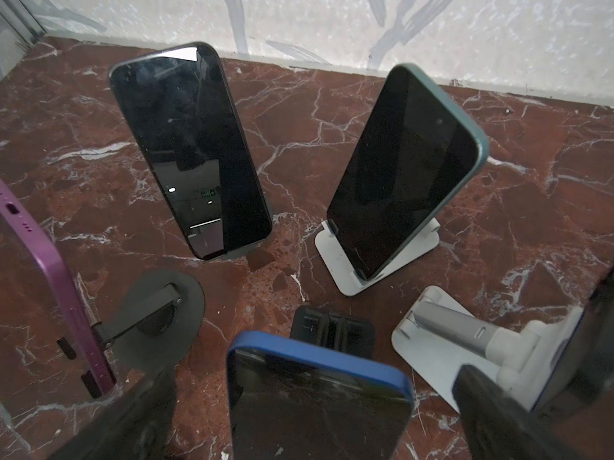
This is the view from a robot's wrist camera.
In the gripper's own frame, where vertically is the purple-cased phone at 34,238 compared with the gripper's line of pointing?
A) down by 3 cm
B) up by 3 cm
=> B
